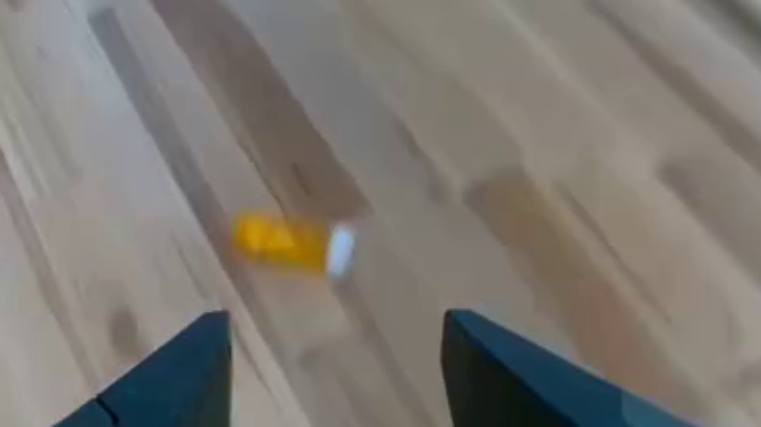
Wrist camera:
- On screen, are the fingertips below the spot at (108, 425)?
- No
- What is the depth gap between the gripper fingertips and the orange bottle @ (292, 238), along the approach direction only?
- Around 24.7 cm
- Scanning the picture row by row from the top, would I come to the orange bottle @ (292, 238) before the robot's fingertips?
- Yes
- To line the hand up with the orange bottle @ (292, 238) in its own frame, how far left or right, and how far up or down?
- 0.6 cm left and 8.3 cm down
